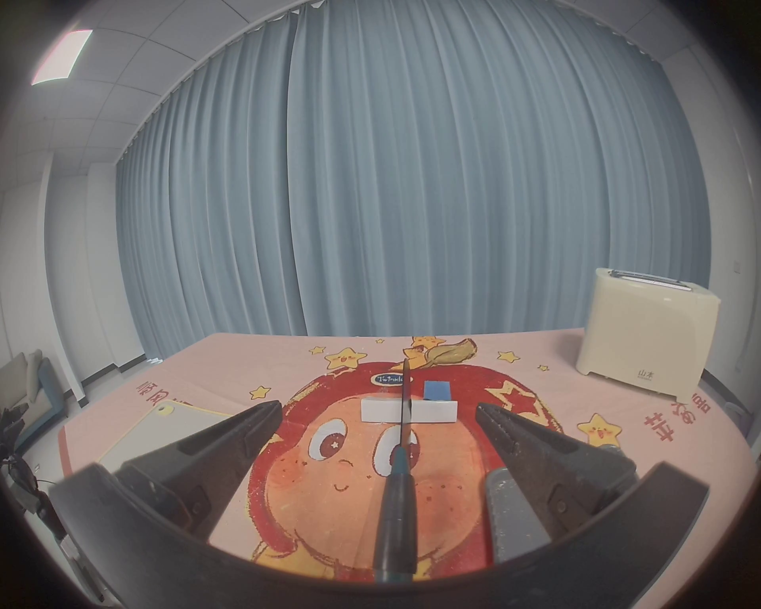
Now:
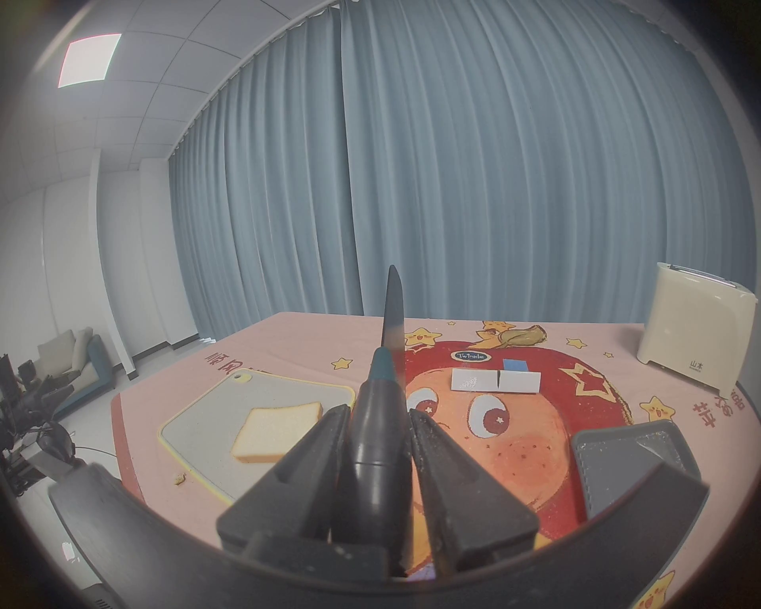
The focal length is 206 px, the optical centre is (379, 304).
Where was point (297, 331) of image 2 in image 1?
[225, 355]
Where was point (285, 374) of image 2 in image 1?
[204, 405]
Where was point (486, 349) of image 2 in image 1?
[410, 370]
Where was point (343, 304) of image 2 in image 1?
[285, 318]
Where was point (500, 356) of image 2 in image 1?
[422, 377]
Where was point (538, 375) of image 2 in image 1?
[454, 403]
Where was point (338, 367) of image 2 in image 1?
[255, 397]
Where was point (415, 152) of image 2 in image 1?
[355, 163]
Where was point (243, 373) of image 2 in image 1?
[167, 404]
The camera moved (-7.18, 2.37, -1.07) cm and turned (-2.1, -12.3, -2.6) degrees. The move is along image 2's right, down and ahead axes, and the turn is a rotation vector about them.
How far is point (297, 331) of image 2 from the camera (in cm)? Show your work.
Match in image 1: (225, 355)
Lens distortion: too large to triangulate
Estimated depth ≈ 51.3 cm
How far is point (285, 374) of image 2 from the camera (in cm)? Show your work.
Match in image 1: (204, 405)
Lens distortion: too large to triangulate
Estimated depth ≈ 32.5 cm
